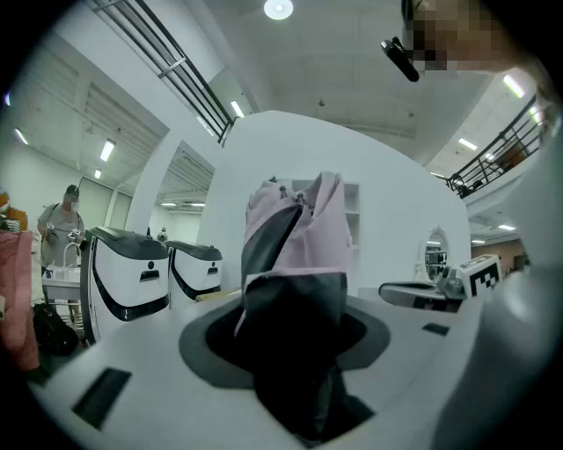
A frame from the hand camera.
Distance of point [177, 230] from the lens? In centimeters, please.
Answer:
442.6
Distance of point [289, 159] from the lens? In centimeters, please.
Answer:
164.7
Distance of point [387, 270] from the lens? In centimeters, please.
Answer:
106.4
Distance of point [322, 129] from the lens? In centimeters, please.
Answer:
164.7
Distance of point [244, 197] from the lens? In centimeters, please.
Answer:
171.7
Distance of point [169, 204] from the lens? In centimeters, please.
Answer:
427.6
